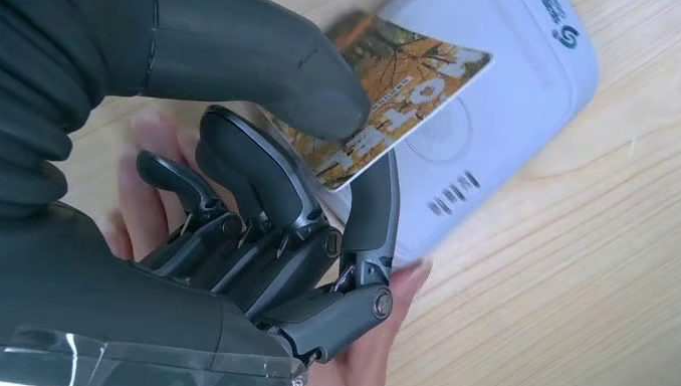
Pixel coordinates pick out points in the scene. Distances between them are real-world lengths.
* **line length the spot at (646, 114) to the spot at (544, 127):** 8.6 centimetres
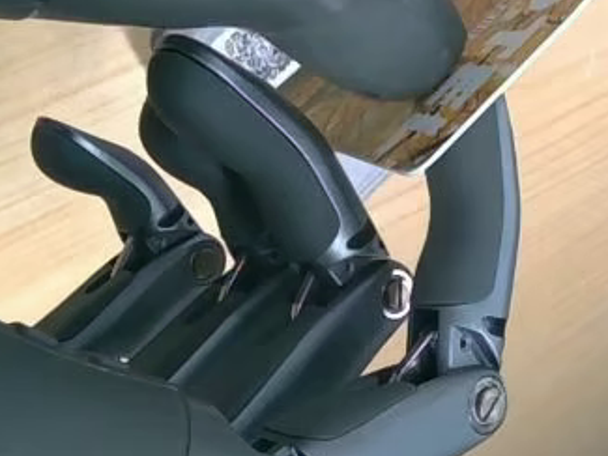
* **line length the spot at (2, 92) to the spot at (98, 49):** 3.1 centimetres
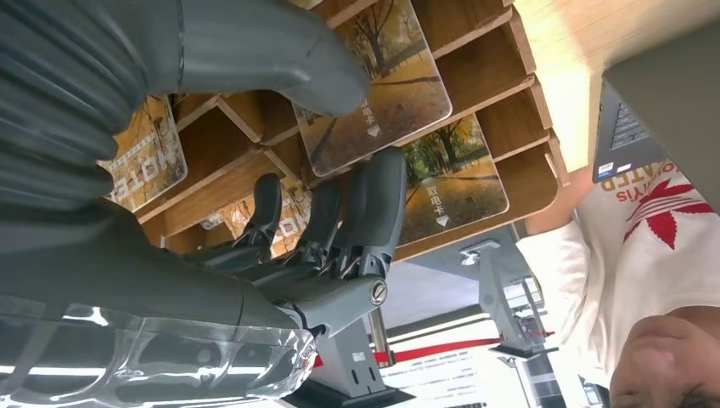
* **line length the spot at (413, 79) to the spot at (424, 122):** 1.5 centimetres
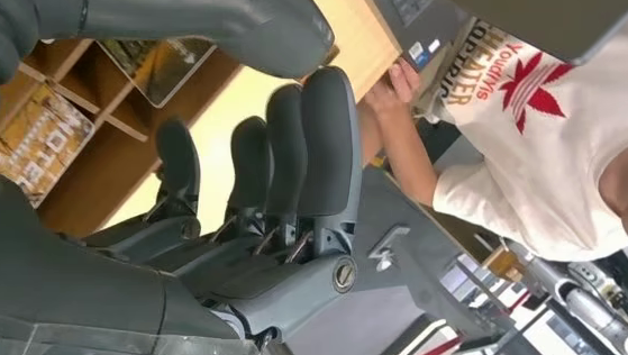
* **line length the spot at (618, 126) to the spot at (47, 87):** 62.1 centimetres
